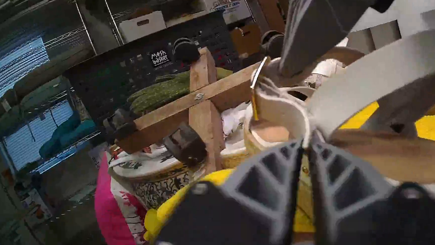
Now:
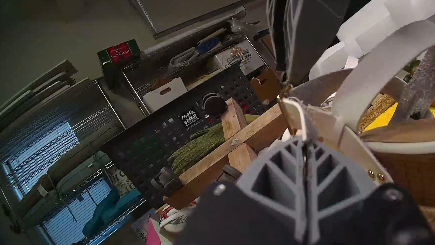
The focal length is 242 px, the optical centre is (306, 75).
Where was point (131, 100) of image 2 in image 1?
[107, 25]
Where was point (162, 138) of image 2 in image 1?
[128, 73]
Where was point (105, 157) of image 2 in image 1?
[68, 82]
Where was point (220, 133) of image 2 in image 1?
[187, 82]
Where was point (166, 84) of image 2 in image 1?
[145, 15]
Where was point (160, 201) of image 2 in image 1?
[112, 140]
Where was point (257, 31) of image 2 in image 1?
out of view
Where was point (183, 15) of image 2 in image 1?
out of view
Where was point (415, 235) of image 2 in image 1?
on the gripper
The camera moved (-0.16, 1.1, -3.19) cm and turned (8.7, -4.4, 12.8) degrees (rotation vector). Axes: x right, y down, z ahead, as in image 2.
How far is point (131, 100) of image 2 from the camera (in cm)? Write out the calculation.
In image 1: (107, 25)
Lens distortion: too large to triangulate
Estimated depth: about 220.6 cm
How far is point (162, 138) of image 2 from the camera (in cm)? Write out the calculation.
In image 1: (128, 73)
Lens distortion: too large to triangulate
Estimated depth: about 66.5 cm
